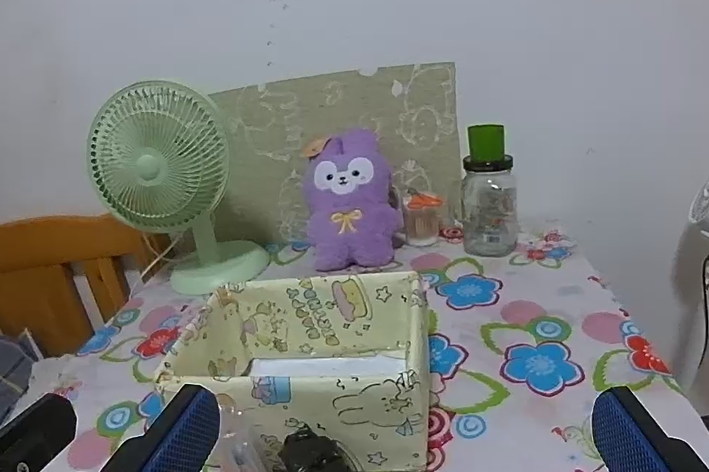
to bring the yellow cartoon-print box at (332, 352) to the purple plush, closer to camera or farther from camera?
farther
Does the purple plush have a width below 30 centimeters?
yes
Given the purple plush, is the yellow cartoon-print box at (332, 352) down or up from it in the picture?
down
